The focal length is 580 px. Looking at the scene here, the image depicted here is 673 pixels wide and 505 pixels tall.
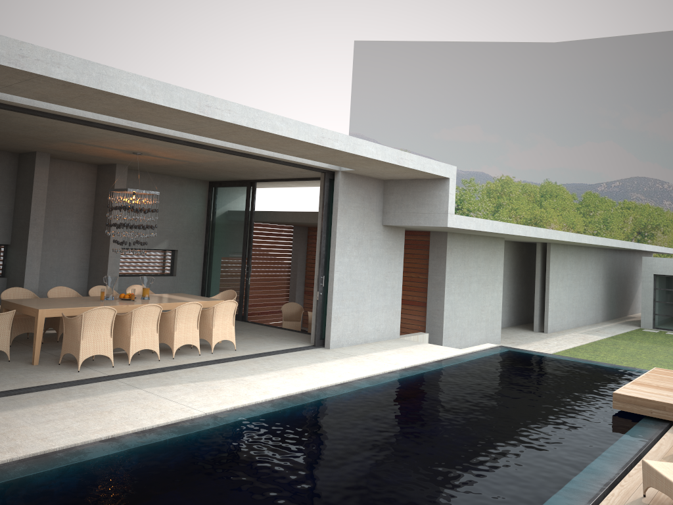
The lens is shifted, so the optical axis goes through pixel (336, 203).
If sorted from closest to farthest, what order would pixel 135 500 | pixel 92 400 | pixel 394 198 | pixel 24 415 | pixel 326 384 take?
pixel 135 500
pixel 24 415
pixel 92 400
pixel 326 384
pixel 394 198

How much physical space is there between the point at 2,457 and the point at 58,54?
3.50 meters

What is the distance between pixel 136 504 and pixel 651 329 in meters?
23.0

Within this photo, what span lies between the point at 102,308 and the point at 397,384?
4.21 metres

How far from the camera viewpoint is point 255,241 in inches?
637

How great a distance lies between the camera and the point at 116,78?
5723mm

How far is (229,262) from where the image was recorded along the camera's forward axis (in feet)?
45.0

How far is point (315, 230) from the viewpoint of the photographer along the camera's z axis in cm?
1703

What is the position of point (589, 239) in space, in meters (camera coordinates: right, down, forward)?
(7.66, 1.09, 17.59)

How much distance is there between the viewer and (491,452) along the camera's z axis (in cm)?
565

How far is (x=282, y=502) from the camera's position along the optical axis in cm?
432

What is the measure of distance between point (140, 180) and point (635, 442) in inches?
417

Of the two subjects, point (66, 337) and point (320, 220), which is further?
point (320, 220)

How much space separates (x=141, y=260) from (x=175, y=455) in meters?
8.64

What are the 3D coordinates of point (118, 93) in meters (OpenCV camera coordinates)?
(-2.15, -1.09, 5.74)

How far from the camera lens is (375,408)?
693cm

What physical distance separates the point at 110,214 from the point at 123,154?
2018 millimetres

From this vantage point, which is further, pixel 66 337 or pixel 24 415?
pixel 66 337

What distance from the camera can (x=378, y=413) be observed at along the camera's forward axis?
22.0ft

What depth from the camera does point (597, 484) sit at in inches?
196

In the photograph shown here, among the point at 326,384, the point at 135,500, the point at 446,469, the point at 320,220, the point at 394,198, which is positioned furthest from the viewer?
the point at 394,198

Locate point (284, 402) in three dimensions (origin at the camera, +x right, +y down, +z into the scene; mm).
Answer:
(-618, 2377, 6963)
